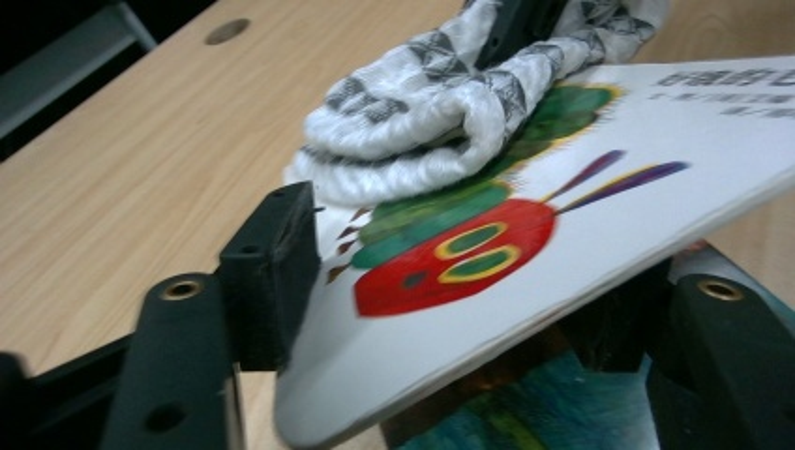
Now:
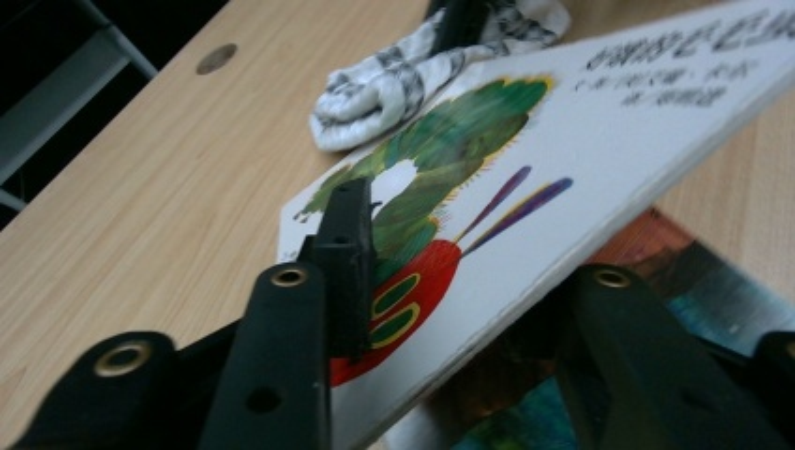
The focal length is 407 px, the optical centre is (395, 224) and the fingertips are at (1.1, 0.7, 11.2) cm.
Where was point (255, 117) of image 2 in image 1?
[262, 89]
